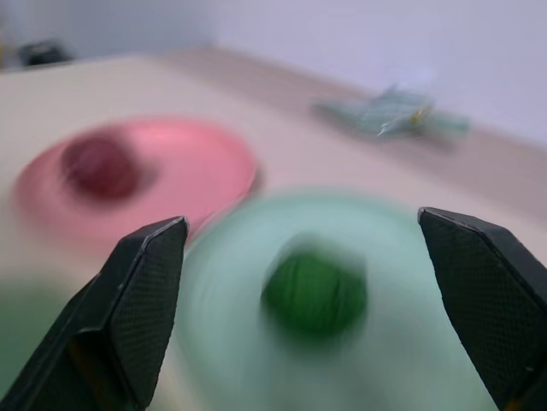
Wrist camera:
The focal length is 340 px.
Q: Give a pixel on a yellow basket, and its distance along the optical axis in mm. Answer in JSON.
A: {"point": null, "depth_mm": null}
